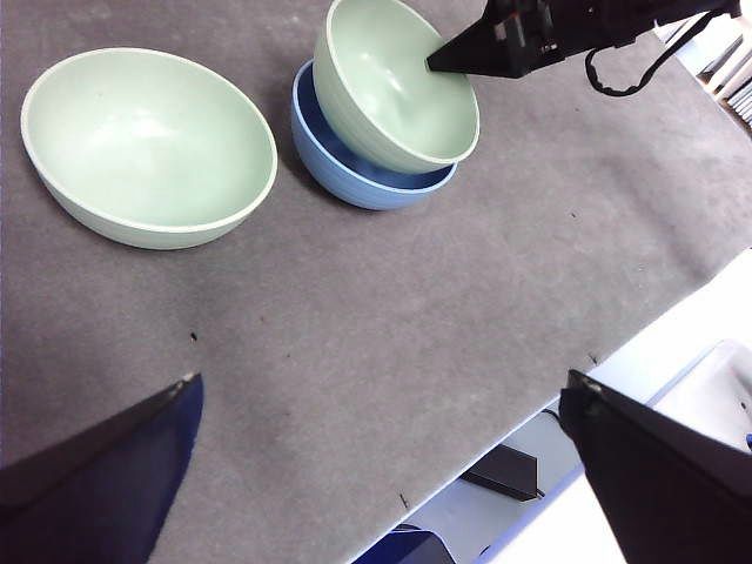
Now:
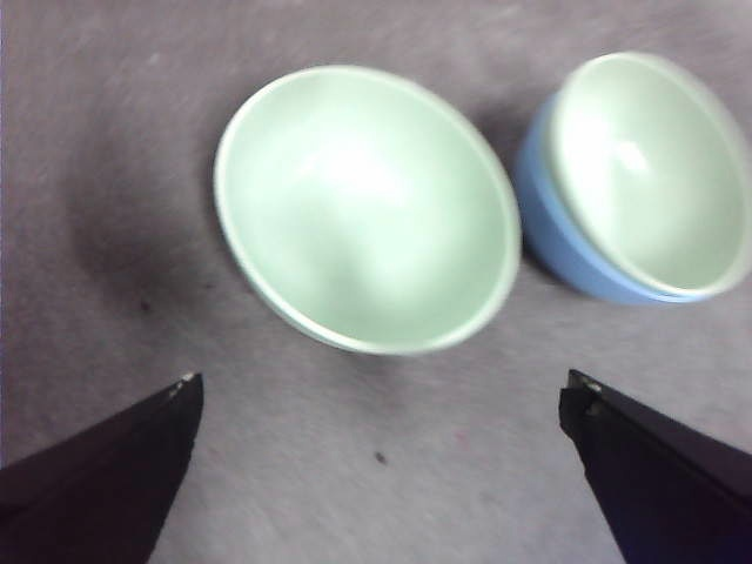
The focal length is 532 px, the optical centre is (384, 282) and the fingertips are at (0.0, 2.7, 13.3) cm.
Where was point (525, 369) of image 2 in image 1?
[317, 270]
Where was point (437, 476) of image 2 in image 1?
[244, 345]
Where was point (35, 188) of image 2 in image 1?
out of view
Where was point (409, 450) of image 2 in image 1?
[218, 329]
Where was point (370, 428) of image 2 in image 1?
[184, 316]
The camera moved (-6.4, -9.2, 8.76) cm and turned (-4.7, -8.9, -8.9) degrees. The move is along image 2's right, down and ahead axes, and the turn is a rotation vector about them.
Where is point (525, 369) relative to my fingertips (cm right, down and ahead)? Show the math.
Same point in image 1: (317, 270)
Lens distortion: small
Corrected for the turn = (317, 270) rotated by (4.7, 8.9, 8.9) degrees = (406, 223)
Disparity in y = 223 - 369 = -146 px
Pixels from centre = 223 - 282 = -59 px
Depth = (focal length * move down - pixels from centre * move ahead) / disparity = (532 * (-9.2) - (-59) * 8.76) / (-146) = (-4894.4 - (-516.84)) / (-146) = -4377.56 / (-146) = 30.0 cm
Right of the camera = (x - centre x) * depth / focal length = (525 - 384) * 30.0 / 532 = 8.0 cm
Down from the camera = (y - centre y) * depth / focal length = (369 - 282) * 30.0 / 532 = 4.9 cm
From the fingertips = (right, down, depth) - fingertips = (8.0, 4.9, 30.0) - (0.0, 2.7, 13.3) = (8.0, 2.2, 16.7) cm
Between the fingers? no
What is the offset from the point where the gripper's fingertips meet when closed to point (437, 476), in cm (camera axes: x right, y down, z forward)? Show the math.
Same point in image 1: (244, 345)
Lens distortion: small
Corrected for the turn = (244, 345) rotated by (4.7, 8.9, 8.9) degrees = (325, 285)
Disparity in y = 285 - 476 = -191 px
Pixels from centre = 285 - 282 = 3 px
Depth = (focal length * move down - pixels from centre * move ahead) / disparity = (532 * (-9.2) - 3 * 8.76) / (-191) = (-4894.4 - 26.28) / (-191) = -4920.68 / (-191) = 25.8 cm
Right of the camera = (x - centre x) * depth / focal length = (437 - 384) * 25.8 / 532 = 2.6 cm
Down from the camera = (y - centre y) * depth / focal length = (476 - 282) * 25.8 / 532 = 9.4 cm
From the fingertips = (right, down, depth) - fingertips = (2.6, 9.4, 25.8) - (0.0, 2.7, 13.3) = (2.6, 6.7, 12.5) cm
Between the fingers? no
